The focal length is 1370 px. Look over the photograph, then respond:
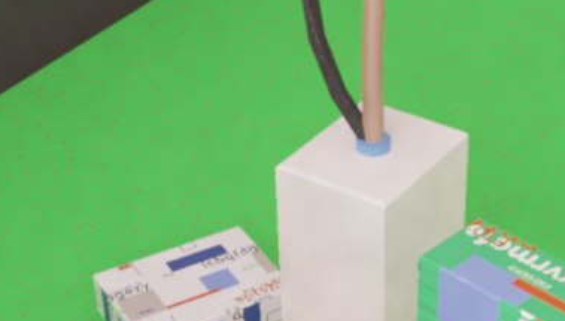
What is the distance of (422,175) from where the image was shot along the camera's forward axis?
0.654 m

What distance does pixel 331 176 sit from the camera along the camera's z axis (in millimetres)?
652

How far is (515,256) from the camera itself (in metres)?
0.540

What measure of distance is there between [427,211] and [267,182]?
9.52 inches

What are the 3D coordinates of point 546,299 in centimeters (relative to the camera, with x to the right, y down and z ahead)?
(10.1, 5.3, 51.7)

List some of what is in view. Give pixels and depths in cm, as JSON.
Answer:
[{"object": "box", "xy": [191, 300], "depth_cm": 75.3}]

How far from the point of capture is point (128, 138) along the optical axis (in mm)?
952

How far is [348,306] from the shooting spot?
2.228 ft

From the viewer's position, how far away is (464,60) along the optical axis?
1030mm

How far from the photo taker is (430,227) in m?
0.680

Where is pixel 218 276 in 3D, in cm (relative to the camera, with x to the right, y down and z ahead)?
(-3.6, 6.6, 77.0)

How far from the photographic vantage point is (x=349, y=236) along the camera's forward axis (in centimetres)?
65.5
